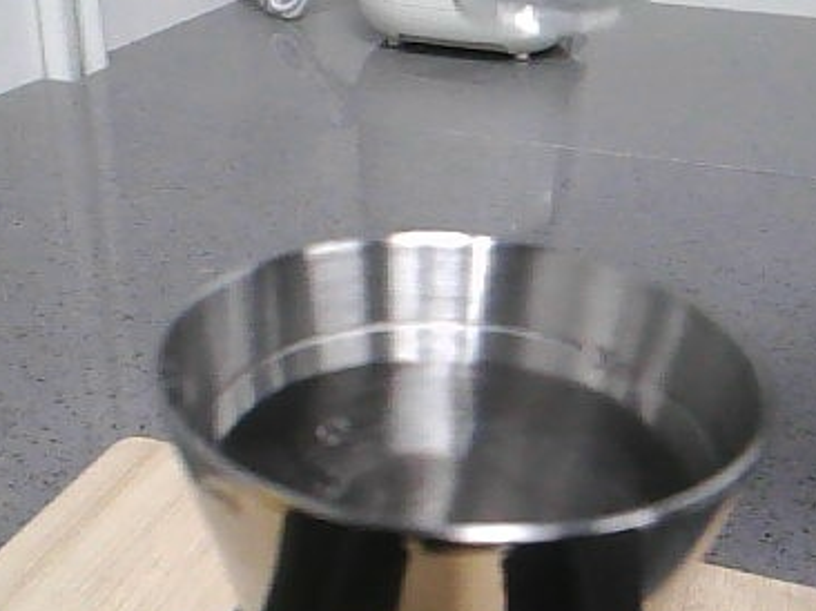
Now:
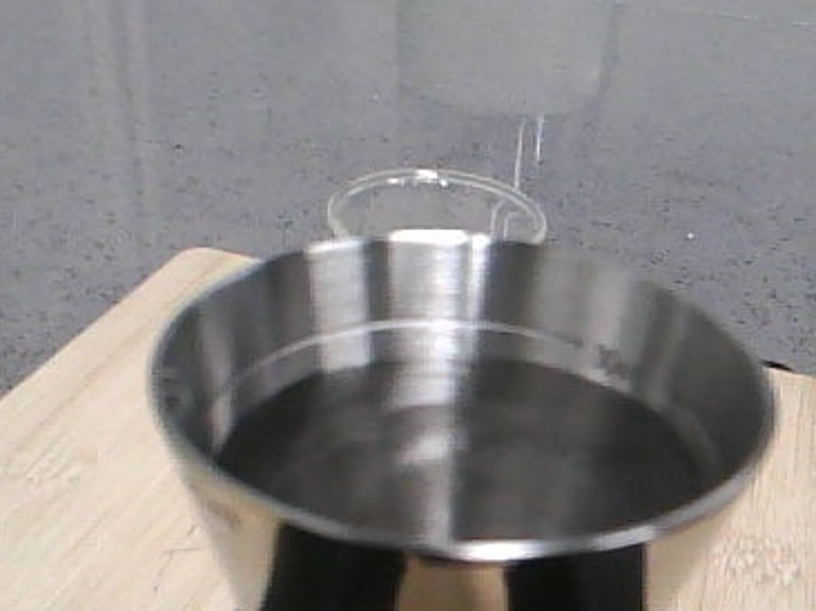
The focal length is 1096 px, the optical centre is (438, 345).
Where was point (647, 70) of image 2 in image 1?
[577, 220]
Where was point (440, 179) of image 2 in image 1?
hidden
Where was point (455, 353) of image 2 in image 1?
moved
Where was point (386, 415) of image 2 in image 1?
moved
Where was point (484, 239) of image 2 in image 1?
moved
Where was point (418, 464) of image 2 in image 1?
moved
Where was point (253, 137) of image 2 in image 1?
hidden
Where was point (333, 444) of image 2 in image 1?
moved
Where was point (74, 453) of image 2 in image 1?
out of view
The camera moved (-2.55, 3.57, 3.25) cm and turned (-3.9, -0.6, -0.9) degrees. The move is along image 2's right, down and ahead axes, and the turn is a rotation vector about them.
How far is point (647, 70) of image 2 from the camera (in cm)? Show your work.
Same point in image 1: (577, 220)
Lens distortion: small
Without the rotation = (577, 220) rotated by (3.9, 0.6, 0.9) degrees = (593, 146)
Parallax in y = 146 - 70 = 76 px
Pixels from centre = 146 - 345 = -199 px
Depth = (focal length × move down - pixels from centre × move ahead) / parallax = (1096 × 3.57 - (-199) × 3.25) / 76 = (3912.72 - (-646.75)) / 76 = 4559.47 / 76 = 60.0 cm
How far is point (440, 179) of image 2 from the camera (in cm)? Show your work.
Same point in image 1: hidden, so can't triangulate
Depth ≈ 44.7 cm
